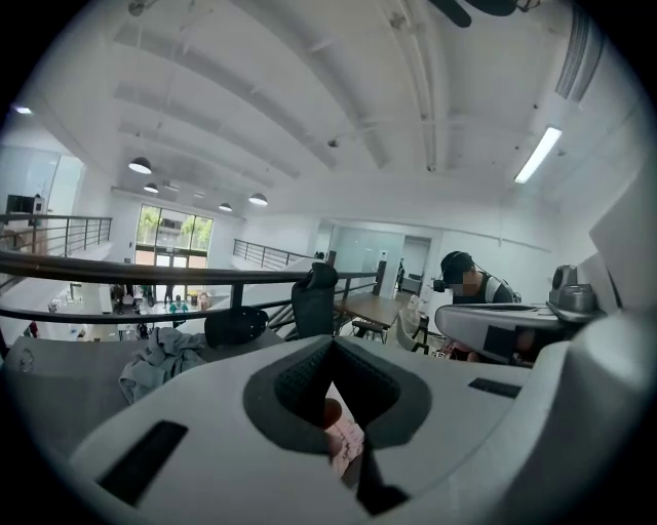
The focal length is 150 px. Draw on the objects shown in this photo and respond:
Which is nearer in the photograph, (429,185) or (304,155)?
(429,185)

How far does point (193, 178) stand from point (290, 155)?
3671 millimetres

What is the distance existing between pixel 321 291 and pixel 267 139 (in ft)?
13.09

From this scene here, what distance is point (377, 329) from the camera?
3.587 feet

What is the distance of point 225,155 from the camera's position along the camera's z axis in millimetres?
3451

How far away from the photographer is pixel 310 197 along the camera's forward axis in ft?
14.59

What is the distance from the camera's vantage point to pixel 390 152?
2814 millimetres

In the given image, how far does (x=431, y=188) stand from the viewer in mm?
2822

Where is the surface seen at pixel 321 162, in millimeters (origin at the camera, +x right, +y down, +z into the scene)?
(-179, -2514, 3619)

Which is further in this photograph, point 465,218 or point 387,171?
point 387,171

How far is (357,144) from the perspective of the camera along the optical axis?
281.3cm

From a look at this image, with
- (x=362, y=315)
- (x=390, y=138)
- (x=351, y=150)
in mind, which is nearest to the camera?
(x=362, y=315)

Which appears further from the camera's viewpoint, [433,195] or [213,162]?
[213,162]

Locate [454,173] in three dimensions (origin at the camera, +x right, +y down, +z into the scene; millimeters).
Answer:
(2611, -1788, 2451)

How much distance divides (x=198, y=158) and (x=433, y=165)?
598.7 cm

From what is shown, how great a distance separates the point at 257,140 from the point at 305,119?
5.002ft

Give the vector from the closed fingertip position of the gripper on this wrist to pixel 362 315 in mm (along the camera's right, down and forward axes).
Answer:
(295, 445, 1202)

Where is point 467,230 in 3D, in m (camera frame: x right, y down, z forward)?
(2.734, -0.577, 2.421)

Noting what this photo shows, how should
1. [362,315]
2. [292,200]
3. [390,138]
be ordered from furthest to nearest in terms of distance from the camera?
[292,200], [390,138], [362,315]

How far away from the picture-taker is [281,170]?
4.14 m

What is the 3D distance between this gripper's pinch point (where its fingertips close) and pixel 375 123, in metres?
3.28

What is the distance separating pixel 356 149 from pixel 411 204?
5.678ft

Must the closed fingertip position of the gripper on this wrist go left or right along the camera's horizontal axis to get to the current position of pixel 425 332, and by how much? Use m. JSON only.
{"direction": "right", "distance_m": 1.074}

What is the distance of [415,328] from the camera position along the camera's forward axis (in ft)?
4.78

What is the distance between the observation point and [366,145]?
2.58m

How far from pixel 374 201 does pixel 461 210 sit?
1930 mm

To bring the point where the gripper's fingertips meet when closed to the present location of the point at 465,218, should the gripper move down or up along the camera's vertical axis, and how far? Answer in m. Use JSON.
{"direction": "up", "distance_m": 0.864}
